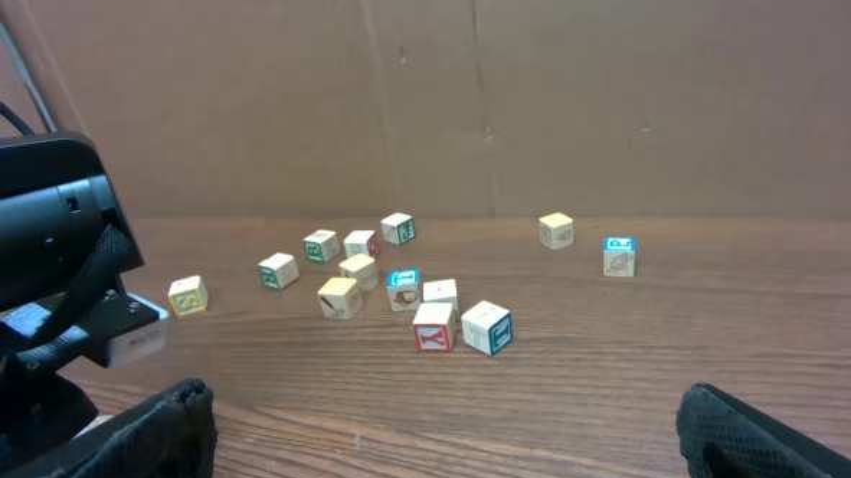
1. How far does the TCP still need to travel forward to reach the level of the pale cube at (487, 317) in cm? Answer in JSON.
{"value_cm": 25.5}
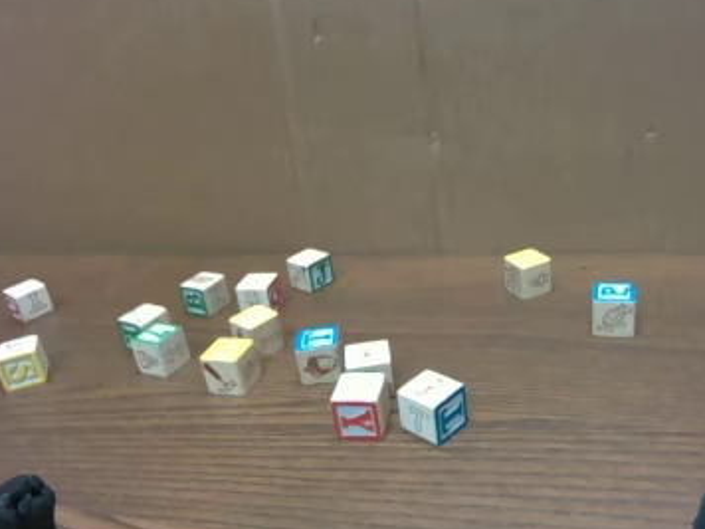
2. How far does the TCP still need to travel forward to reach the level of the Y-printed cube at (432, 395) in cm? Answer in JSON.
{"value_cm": 24.9}
